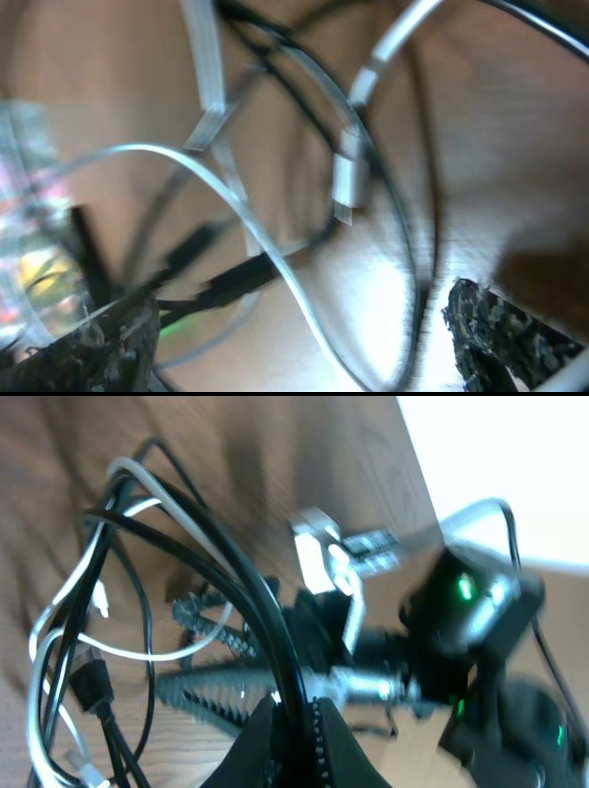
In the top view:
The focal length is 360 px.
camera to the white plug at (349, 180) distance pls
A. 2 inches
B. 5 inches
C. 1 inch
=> B
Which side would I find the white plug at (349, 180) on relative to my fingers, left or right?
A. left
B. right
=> B
